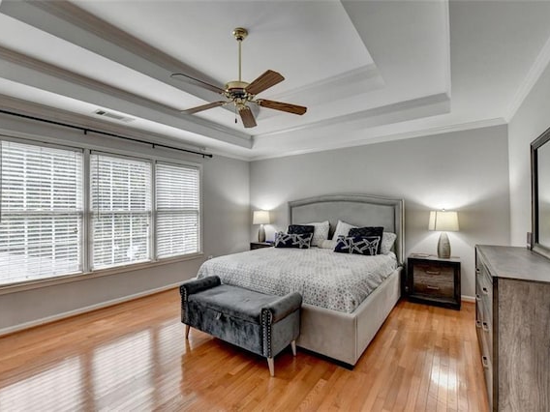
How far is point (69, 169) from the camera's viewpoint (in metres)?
3.40

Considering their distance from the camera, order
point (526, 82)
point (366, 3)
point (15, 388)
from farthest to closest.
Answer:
point (526, 82) → point (15, 388) → point (366, 3)

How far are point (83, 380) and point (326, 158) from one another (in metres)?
4.47

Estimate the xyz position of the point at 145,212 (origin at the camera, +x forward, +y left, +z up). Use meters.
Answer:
(4.24, 2.06, -0.10)

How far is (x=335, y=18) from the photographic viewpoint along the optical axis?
2.16 meters

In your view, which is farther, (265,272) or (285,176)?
(285,176)

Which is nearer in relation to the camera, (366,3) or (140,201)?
(366,3)

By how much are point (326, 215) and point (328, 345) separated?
2782mm

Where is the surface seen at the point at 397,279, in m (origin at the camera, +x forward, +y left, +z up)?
(3.72, -1.70, -1.03)

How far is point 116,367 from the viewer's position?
7.61ft

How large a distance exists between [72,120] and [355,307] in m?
3.98

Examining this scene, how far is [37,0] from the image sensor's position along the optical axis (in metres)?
1.92

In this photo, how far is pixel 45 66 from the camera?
8.31ft

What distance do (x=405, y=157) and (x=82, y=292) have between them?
5.04 metres

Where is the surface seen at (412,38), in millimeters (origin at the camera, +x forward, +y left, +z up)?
(2176, -1123, 1366)

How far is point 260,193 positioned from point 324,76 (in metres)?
3.24

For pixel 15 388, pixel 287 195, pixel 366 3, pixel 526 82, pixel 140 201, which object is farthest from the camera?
pixel 287 195

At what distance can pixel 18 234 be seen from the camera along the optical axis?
9.82 ft

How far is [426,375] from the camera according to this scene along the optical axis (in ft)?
7.17

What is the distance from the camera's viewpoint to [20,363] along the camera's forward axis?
7.86ft

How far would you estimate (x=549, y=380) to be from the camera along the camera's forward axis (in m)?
1.37

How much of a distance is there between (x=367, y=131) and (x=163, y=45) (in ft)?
9.61

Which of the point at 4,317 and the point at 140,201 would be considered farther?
the point at 140,201
